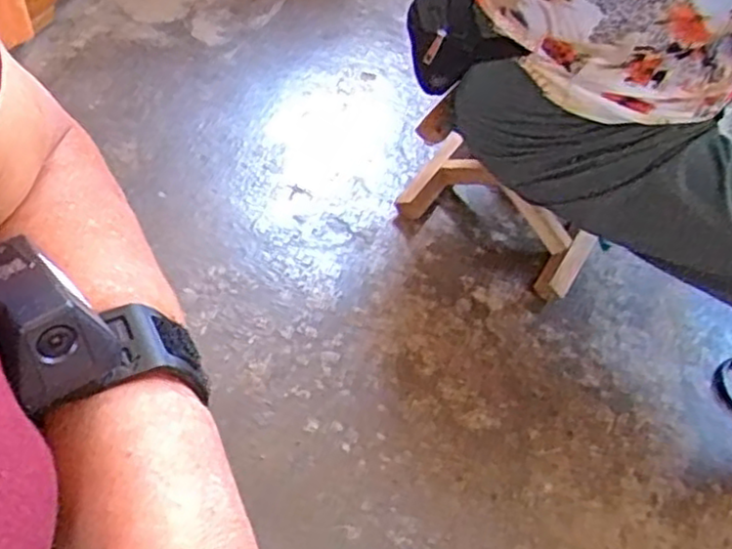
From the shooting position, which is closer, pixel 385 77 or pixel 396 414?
pixel 396 414

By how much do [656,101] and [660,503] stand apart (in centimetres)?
41.5

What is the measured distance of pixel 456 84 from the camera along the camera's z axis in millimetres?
825

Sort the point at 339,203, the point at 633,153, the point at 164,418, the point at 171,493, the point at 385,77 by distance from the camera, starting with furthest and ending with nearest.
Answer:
the point at 385,77
the point at 339,203
the point at 633,153
the point at 164,418
the point at 171,493

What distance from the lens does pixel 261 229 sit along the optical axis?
37.17 inches

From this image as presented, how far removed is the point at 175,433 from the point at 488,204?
0.826m

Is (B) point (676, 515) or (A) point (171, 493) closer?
(A) point (171, 493)

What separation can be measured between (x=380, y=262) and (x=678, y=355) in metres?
0.374

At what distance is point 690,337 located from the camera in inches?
36.81

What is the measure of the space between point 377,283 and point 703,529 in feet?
1.419

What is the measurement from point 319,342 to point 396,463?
16.4 cm

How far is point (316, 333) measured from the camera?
0.857 meters

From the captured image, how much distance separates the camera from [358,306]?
0.891 meters

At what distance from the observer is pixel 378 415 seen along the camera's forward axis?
0.809 metres

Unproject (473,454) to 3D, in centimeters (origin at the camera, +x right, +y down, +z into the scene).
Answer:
(11.3, 19.3, 80.0)

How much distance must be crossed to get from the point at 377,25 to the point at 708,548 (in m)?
0.904

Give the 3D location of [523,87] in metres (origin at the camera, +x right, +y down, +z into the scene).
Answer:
(0.155, -0.187, 0.736)

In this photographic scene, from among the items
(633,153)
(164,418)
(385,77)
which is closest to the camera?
(164,418)

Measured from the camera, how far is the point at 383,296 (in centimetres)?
90.7

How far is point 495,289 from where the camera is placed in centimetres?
94.5

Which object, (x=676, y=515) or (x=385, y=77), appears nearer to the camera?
(x=676, y=515)

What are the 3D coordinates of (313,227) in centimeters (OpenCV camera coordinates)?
(-7.1, -6.3, 95.9)

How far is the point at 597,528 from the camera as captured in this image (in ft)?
2.544
